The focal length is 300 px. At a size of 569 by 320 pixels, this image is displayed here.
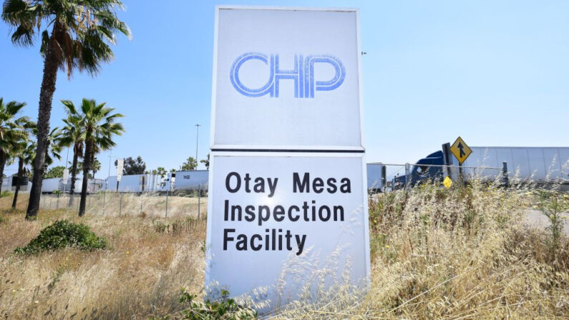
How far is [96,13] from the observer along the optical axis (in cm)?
1391

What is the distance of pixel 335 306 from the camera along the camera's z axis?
249cm

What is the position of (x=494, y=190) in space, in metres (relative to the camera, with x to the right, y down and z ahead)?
(3.64, 0.53, 5.19)

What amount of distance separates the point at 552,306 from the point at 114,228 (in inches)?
375

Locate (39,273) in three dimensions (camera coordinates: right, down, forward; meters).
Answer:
(-3.02, 1.39, 3.69)

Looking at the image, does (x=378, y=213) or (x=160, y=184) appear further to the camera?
(x=160, y=184)

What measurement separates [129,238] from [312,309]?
20.0ft

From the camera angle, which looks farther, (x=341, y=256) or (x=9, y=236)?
(x=9, y=236)

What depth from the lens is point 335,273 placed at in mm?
2709

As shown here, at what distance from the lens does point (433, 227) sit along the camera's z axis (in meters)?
4.05

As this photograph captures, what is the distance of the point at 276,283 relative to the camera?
106 inches

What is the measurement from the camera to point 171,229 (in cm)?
903

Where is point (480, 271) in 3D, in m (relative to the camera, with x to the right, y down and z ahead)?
(2.00, 1.14, 3.07)

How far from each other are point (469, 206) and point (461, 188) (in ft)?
4.19

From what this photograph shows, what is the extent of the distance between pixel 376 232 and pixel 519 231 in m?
2.14

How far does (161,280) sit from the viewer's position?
3307 millimetres

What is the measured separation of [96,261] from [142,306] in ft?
8.82

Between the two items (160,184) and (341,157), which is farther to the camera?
(160,184)

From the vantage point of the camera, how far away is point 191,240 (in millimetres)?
6312

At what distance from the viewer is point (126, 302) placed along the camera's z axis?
2.80m

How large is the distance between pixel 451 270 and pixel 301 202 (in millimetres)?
1731

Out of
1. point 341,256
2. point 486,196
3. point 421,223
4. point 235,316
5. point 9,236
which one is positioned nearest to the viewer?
point 235,316

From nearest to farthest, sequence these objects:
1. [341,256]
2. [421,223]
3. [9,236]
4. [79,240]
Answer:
[341,256]
[421,223]
[79,240]
[9,236]
